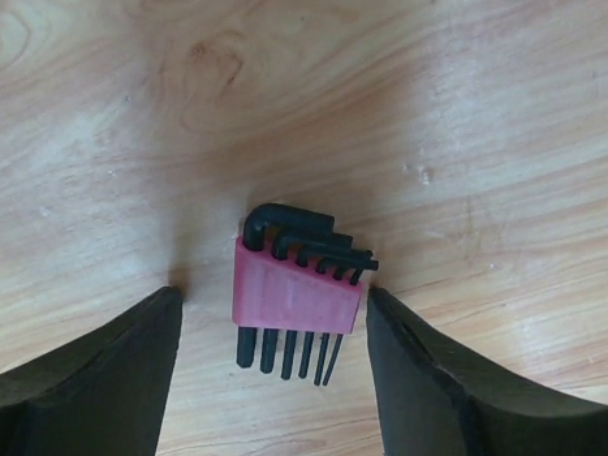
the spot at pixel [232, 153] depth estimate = 12.4 centimeters
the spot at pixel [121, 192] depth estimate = 13.0 centimeters
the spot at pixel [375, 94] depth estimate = 11.6 centimeters
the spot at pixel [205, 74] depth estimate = 11.3 centimeters
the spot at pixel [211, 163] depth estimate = 12.6 centimeters
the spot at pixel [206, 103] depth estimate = 11.7 centimeters
